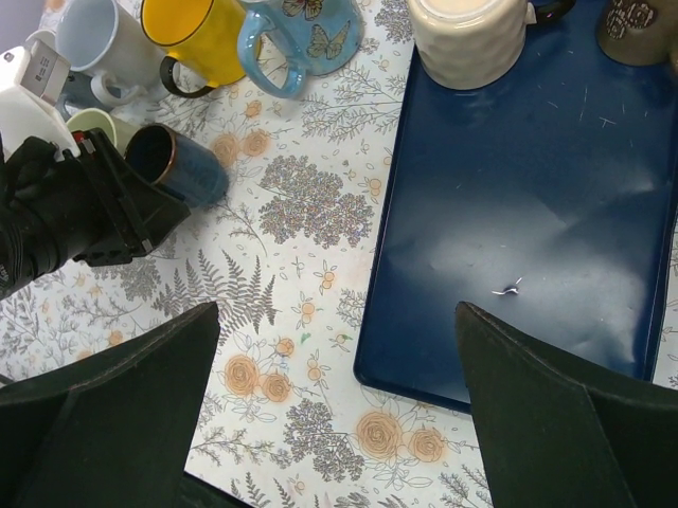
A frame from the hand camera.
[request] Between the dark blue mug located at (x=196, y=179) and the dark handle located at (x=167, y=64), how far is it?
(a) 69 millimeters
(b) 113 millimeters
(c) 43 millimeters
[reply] b
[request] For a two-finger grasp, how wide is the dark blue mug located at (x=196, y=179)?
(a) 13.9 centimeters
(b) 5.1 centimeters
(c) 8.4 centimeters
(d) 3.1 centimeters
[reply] b
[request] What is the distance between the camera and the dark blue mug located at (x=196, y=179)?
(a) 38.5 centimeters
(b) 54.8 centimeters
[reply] a
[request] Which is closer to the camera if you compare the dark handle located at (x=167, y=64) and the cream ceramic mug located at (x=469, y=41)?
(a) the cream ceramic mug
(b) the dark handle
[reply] a
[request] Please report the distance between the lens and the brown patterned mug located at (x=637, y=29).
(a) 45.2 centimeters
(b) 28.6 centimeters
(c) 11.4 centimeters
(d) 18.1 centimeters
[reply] b
